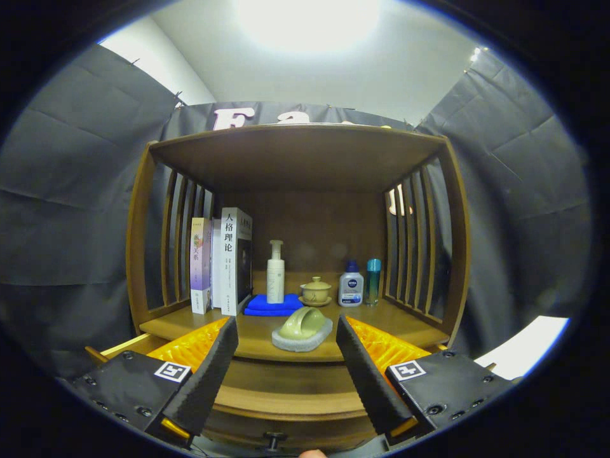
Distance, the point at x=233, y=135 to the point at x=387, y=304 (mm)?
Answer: 563 mm
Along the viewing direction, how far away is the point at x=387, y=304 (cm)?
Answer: 49.2 cm
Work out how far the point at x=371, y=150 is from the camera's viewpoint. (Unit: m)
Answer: 0.353 m
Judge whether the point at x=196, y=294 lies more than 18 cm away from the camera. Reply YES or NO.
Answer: YES
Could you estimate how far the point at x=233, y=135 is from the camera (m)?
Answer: 0.297 m
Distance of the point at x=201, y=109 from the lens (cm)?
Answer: 112.3 cm
